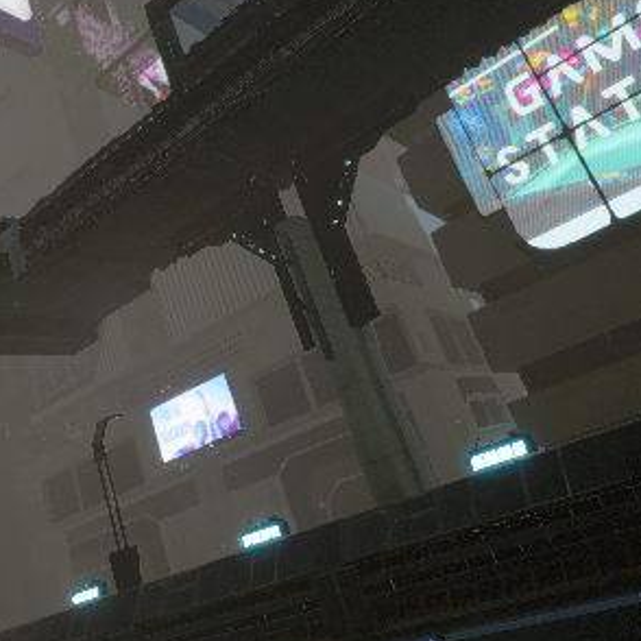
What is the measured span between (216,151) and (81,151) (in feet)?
84.9

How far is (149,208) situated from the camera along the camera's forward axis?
18.4 meters

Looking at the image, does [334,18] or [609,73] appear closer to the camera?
[334,18]

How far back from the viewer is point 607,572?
11.4 meters

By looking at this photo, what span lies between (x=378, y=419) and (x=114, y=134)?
28.5 m

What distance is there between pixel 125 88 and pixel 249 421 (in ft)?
68.0

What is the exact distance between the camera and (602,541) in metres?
11.4

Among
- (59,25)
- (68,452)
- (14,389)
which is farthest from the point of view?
(14,389)

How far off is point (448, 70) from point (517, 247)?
262 inches

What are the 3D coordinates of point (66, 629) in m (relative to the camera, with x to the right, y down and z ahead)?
(-6.51, 7.78, 17.46)

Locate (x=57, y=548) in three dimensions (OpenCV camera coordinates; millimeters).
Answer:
(-14819, 12651, 38194)

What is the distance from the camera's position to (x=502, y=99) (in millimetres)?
22586

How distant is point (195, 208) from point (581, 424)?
1271 centimetres

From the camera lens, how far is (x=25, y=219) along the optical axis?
752 inches

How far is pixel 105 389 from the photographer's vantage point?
3681 cm

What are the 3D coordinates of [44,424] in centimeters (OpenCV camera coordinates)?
(-1617, 596, 3929)

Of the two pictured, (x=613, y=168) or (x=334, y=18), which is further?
(x=613, y=168)

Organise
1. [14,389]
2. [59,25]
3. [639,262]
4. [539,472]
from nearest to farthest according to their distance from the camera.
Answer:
[539,472] → [639,262] → [59,25] → [14,389]

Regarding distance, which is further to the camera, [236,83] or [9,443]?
[9,443]

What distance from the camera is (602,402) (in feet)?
69.2

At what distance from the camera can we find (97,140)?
3875 cm

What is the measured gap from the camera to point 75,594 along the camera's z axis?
19.2 meters

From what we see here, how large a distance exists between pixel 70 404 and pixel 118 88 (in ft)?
60.2
